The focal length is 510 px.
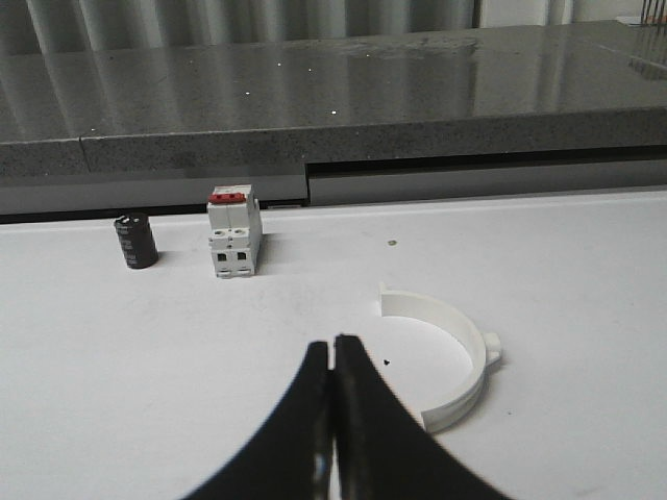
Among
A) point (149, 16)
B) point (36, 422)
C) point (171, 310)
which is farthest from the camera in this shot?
point (149, 16)

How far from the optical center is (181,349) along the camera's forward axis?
0.39 meters

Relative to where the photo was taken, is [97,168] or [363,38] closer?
[97,168]

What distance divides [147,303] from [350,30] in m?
0.77

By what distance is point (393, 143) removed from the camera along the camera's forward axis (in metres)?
0.55

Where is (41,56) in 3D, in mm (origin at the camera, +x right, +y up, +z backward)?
(-572, 359, -1026)

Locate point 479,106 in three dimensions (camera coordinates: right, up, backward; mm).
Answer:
(165, 145, -569)

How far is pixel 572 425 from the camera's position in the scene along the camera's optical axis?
30.8 cm

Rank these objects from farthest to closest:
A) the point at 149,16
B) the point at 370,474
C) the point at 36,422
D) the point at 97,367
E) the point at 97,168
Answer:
1. the point at 149,16
2. the point at 97,168
3. the point at 97,367
4. the point at 36,422
5. the point at 370,474

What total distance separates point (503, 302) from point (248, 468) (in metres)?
0.38

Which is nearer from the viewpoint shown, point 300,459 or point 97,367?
point 300,459

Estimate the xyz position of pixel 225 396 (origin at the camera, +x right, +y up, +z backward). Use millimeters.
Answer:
(-70, -106, -344)

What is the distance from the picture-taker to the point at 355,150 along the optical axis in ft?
1.81

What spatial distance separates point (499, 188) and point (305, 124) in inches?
9.25

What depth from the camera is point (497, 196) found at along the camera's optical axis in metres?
0.59

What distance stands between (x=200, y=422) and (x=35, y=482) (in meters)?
0.09

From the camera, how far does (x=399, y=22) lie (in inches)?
40.43

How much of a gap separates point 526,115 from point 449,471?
20.89 inches

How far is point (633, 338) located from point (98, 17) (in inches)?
41.81

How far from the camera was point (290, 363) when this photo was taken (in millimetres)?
369

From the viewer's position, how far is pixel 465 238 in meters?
0.51

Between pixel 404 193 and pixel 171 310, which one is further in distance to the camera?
pixel 404 193

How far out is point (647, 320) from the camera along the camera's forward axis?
1.274 ft
